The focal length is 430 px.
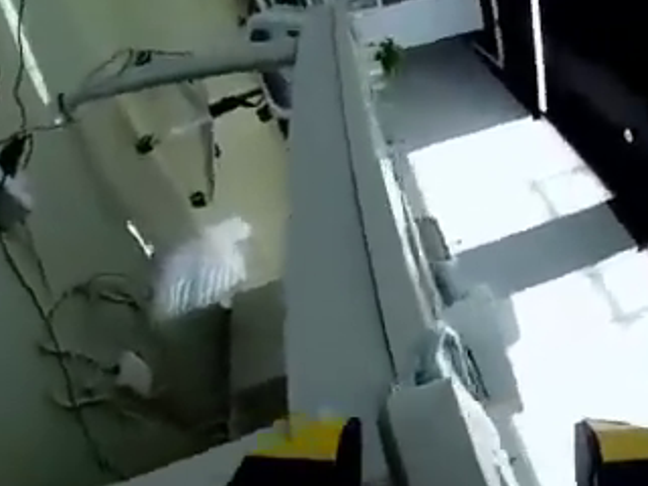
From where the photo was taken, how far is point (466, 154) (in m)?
4.613

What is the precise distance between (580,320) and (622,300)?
41.4 centimetres

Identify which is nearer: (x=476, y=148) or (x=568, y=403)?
(x=568, y=403)

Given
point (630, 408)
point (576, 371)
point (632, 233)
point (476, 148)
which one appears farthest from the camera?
point (476, 148)

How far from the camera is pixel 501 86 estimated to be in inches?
207.67

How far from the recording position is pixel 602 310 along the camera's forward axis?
280.1 centimetres

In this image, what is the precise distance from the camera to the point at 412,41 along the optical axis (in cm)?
555.0

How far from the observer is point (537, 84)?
14.006 ft

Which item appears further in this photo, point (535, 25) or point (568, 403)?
point (535, 25)

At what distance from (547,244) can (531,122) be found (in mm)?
2003

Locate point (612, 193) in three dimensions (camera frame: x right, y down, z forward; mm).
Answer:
(2780, -487, 3446)

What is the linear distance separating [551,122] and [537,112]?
12.49 inches

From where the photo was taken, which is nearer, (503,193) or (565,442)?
(565,442)

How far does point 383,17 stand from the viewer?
17.196 ft

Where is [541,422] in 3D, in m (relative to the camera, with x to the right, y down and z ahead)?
(1.446, 1.305, 2.533)

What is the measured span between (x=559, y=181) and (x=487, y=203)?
827 millimetres

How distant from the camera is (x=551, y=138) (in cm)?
430.1

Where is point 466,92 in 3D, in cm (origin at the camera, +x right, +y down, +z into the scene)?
(190.5, -211.8, 543.0)

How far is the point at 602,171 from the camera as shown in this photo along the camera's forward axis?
3542 mm

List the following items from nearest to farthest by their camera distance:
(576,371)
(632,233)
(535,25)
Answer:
(576,371) → (632,233) → (535,25)

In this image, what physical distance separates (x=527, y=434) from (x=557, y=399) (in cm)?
34.2

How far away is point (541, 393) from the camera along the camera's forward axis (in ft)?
8.709

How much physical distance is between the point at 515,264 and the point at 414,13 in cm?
386.6
